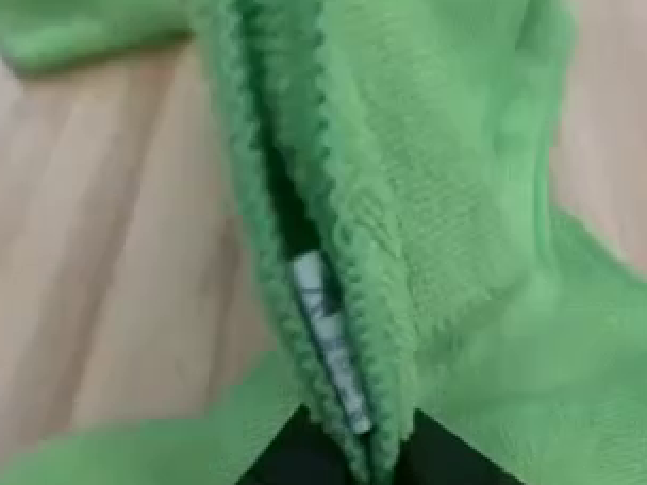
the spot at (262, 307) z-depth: 24.9 centimetres
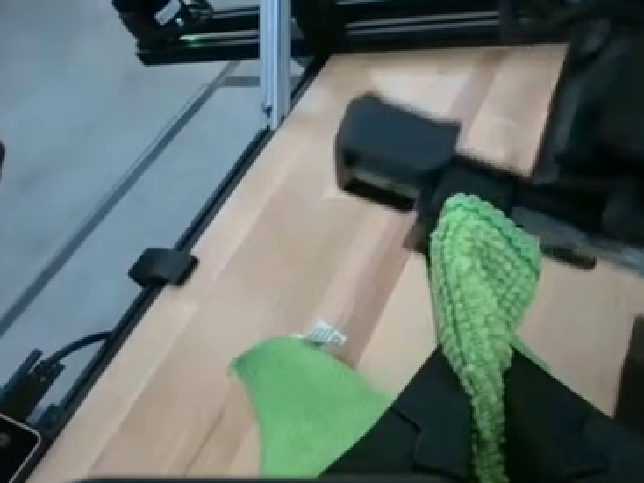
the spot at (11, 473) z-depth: 36.8 centimetres
